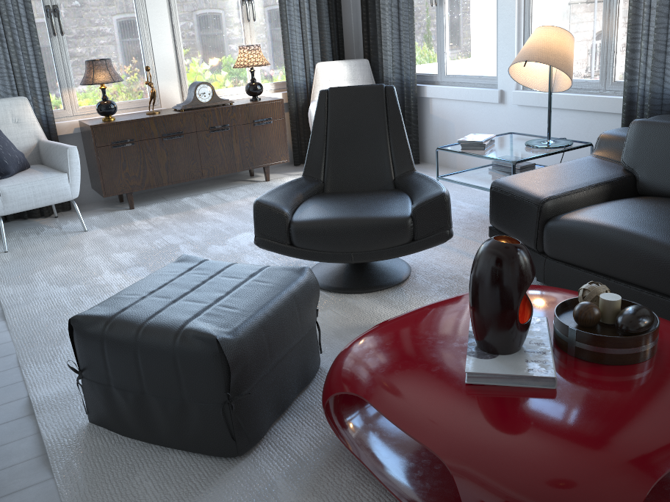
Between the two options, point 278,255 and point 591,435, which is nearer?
point 591,435

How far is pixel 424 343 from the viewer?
172 centimetres

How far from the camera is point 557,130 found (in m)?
4.00

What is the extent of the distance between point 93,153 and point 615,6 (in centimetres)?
327

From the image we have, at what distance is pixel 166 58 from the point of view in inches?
187

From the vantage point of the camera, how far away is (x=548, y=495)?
1.22m

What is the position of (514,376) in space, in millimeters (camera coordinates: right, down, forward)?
(405, 284, 1483)

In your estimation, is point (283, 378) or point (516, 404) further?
point (283, 378)

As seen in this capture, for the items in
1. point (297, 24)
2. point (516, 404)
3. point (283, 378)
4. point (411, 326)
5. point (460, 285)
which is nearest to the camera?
point (516, 404)

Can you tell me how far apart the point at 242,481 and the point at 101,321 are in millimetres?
598

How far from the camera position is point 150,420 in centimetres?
186

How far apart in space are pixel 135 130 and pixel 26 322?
6.16 feet

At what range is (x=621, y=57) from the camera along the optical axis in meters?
3.58

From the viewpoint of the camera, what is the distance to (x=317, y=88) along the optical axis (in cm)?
522

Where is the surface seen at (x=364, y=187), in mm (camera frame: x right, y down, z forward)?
(143, -306, 3128)

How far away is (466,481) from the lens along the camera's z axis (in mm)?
1289

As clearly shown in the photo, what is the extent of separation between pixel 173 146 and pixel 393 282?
2283 millimetres

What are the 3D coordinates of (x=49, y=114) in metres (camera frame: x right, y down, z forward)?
(-1.91, -0.91, 4.32)

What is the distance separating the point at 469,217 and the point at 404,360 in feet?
7.21

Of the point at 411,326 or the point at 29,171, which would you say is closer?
the point at 411,326

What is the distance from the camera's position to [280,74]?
17.3 ft

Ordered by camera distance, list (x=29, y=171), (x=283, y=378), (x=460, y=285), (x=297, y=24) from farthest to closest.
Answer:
(x=297, y=24)
(x=29, y=171)
(x=460, y=285)
(x=283, y=378)

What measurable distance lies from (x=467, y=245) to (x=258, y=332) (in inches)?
67.7
